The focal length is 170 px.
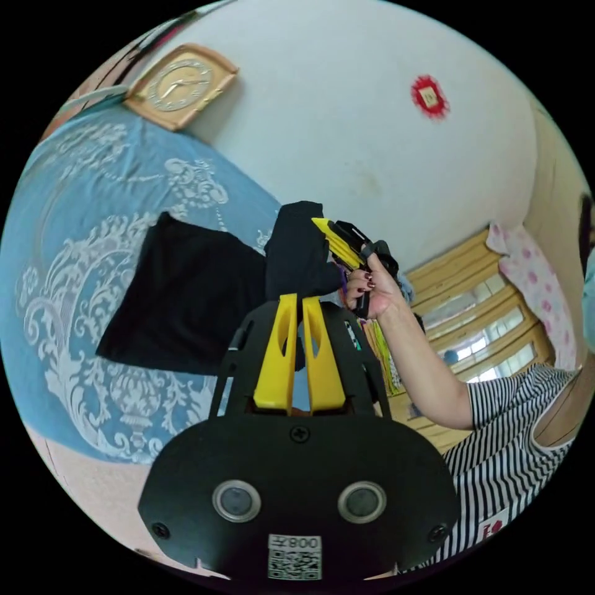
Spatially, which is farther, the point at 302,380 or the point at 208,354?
the point at 302,380

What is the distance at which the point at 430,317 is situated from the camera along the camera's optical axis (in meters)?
1.88

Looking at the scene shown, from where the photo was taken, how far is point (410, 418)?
162.0 centimetres

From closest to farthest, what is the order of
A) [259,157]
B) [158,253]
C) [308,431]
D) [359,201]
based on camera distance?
1. [308,431]
2. [158,253]
3. [259,157]
4. [359,201]

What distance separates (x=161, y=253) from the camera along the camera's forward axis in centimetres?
32.3

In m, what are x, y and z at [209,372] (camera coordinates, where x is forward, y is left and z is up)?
(0.343, 0.204, -0.155)

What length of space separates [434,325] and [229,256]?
2.37 meters

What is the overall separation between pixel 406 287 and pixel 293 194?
4.765ft

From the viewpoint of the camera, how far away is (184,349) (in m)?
0.32

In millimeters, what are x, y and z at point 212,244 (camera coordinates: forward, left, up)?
(483, 271, 181)

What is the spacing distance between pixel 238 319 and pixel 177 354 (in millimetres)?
201

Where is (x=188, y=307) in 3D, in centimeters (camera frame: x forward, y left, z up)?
(35.8, 25.8, -1.1)

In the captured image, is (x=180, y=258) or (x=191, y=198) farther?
(x=191, y=198)

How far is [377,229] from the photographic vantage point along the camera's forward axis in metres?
1.52

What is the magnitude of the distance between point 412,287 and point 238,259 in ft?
6.15

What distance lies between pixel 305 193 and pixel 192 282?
1112mm

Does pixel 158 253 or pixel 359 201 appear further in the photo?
pixel 359 201

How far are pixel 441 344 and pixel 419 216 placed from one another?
1.51m

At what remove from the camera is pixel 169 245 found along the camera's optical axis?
0.35 m

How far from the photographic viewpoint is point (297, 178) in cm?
103.2

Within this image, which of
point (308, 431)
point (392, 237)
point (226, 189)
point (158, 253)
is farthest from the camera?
point (392, 237)

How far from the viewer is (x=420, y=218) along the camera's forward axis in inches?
55.42

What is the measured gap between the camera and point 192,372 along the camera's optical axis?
31.3 centimetres
